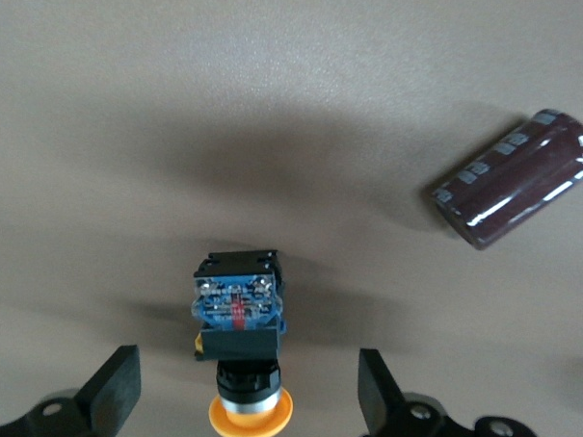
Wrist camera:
<question>How should the TCP move, along its own three axes, to reach the dark red capacitor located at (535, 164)?
a) 10 cm right, then 8 cm down, then 2 cm back
b) 10 cm left, then 8 cm down, then 2 cm back
c) 10 cm left, then 8 cm up, then 2 cm back
d) 10 cm right, then 8 cm up, then 2 cm back</question>
<answer>d</answer>
